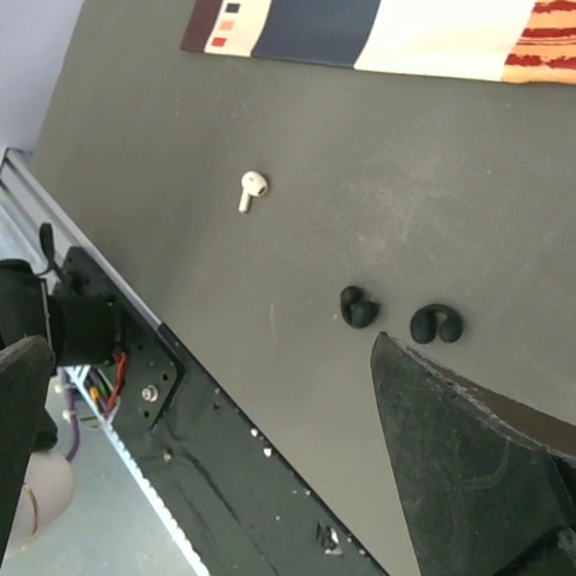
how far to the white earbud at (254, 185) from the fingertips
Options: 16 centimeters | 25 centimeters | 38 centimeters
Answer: 25 centimeters
